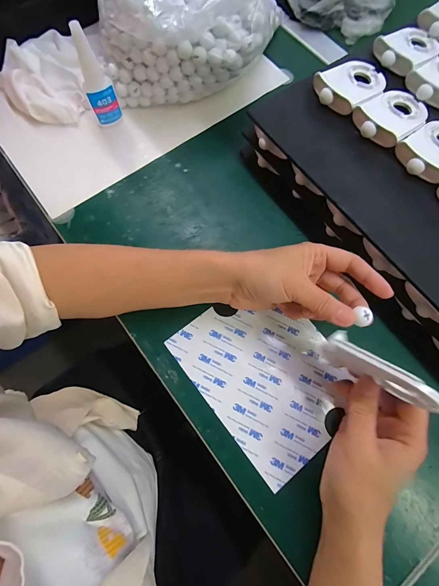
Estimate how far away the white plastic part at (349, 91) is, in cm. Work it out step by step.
Opposite edges: (318, 99), (384, 76)
Actual span ≈ 7.7 cm
Span in the image = sqrt((384 - 318)^2 + (99 - 76)^2) = 70 px
Focal length ≈ 300 px
Depth = focal length * actual span / span in the image = 300 * 7.7 / 70 = 33.0 cm
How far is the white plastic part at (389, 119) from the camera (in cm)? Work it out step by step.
Opposite edges: (361, 136), (415, 98)
Actual span ≈ 7.0 cm
Span in the image = sqrt((415 - 361)^2 + (136 - 98)^2) = 66 px
Depth = focal length * actual span / span in the image = 300 * 7.0 / 66 = 31.8 cm
